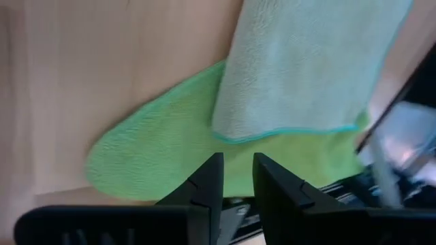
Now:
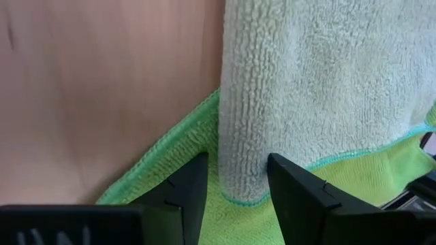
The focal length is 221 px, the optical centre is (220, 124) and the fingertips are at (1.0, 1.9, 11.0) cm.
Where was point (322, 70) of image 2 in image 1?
[291, 64]
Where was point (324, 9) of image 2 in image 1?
[300, 24]
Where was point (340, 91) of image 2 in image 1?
[301, 83]
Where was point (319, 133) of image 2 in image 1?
[283, 108]
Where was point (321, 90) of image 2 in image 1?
[288, 78]
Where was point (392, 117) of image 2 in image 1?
[333, 112]
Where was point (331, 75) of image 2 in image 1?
[296, 69]
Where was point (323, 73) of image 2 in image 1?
[291, 66]
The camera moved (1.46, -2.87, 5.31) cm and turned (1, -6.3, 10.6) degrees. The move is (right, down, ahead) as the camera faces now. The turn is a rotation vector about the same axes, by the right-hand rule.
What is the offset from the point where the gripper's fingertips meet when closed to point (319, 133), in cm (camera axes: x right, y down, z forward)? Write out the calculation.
In image 1: (283, 108)
Lens distortion: small
Without the rotation = (283, 108) rotated by (-1, 6.3, -10.6) degrees = (306, 97)
Parallax in y = 97 − 133 = -36 px
Pixels from centre = 97 − 124 = -27 px
Depth = (focal length × move down − pixels from centre × move ahead) ÷ parallax = (221 × (-2.87) − (-27) × 5.31) ÷ (-36) = (-634.27 − (-143.37)) ÷ (-36) = -490.9 ÷ (-36) = 13.6 cm
Right of the camera = (x − centre x) × depth ÷ focal length = (319 − 220) × 13.6 ÷ 221 = 6.1 cm
Down from the camera = (y − centre y) × depth ÷ focal length = (133 − 124) × 13.6 ÷ 221 = 0.6 cm
From the fingertips = (right, down, depth) − fingertips = (6.1, 0.6, 13.6) − (1.0, 1.9, 11.0) = (5.1, -1.3, 2.6) cm
Would closing now pinch that exact spot? no
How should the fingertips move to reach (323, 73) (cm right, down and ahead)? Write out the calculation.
In image 1: (291, 66)
Lens distortion: small
Without the rotation = (291, 66) rotated by (-1, 6.3, -10.6) degrees = (306, 53)
Parallax in y = 53 − 73 = -20 px
Pixels from centre = 53 − 124 = -71 px
Depth = (focal length × move down − pixels from centre × move ahead) ÷ parallax = (221 × (-2.87) − (-71) × 5.31) ÷ (-20) = (-634.27 − (-377.01)) ÷ (-20) = -257.26 ÷ (-20) = 12.9 cm
Right of the camera = (x − centre x) × depth ÷ focal length = (323 − 220) × 12.9 ÷ 221 = 6.0 cm
Down from the camera = (y − centre y) × depth ÷ focal length = (73 − 124) × 12.9 ÷ 221 = -3.0 cm
From the fingertips = (right, down, depth) − fingertips = (6.0, -3.0, 12.9) − (1.0, 1.9, 11.0) = (5.0, -4.9, 1.9) cm
Would closing now pinch that exact spot? no
